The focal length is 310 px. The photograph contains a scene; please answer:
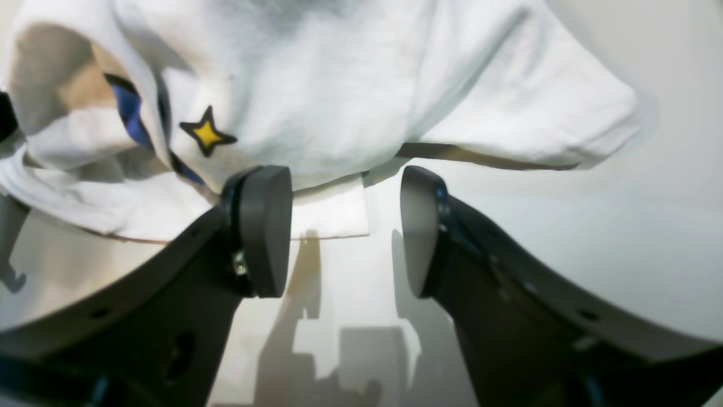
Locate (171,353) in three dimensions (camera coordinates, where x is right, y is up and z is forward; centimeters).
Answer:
(-3.9, -3.1, 6.3)

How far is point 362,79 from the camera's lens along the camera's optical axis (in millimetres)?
162

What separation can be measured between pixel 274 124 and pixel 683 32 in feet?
0.873

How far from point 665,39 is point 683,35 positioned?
0.040 ft

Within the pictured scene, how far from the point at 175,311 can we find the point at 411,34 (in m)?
0.160

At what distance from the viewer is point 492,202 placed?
7.51 inches

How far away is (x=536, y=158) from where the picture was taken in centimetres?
18.3

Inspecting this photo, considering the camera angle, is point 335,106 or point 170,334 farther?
point 335,106

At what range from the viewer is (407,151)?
19.9cm

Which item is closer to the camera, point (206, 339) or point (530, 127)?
point (206, 339)

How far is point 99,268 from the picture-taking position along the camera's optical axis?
196 millimetres

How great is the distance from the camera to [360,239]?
0.190m

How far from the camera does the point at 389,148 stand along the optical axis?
17.3 cm

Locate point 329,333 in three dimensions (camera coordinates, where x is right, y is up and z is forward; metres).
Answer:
(-0.018, -0.077, 0.183)

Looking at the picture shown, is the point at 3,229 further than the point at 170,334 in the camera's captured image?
Yes

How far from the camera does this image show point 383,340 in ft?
0.592

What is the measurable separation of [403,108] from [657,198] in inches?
6.44

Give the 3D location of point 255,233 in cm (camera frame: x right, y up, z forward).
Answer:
(-2.8, -0.8, 8.2)

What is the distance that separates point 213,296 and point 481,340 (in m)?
0.066

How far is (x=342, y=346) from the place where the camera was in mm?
181

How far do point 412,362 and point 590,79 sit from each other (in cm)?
19.9
